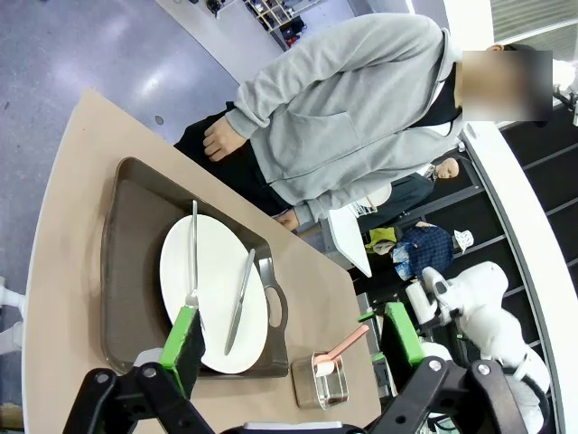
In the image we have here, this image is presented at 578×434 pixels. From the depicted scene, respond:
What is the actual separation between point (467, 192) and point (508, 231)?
0.86 meters

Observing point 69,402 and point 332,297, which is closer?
point 69,402

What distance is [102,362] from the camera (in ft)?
0.96

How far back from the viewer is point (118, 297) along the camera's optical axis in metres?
0.35

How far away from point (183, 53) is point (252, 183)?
219.7cm

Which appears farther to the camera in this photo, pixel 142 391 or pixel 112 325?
pixel 112 325

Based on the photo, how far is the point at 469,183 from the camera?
415.6cm

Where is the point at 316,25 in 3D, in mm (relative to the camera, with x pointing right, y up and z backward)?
(420, 2930, -4291)

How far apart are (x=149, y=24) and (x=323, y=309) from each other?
242.4 cm

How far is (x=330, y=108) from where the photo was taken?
26.80 inches

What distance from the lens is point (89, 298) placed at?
1.021 ft

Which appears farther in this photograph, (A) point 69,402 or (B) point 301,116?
(B) point 301,116

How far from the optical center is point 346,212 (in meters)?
1.74

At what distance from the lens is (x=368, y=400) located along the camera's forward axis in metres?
0.98

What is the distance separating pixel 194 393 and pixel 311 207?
634 mm

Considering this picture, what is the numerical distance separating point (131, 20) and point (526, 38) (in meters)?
4.09

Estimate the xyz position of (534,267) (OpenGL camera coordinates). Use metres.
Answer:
(3.001, -0.551, -3.185)

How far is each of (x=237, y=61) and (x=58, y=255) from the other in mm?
3581

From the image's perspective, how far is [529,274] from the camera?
321.4 centimetres

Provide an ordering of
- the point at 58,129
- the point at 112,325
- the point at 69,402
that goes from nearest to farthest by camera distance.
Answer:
the point at 69,402 < the point at 112,325 < the point at 58,129

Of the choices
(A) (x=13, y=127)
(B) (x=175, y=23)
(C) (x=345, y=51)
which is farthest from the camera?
(B) (x=175, y=23)

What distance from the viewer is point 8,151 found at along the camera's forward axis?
89.5cm

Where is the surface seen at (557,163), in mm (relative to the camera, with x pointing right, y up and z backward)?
(3607, 787, -3278)
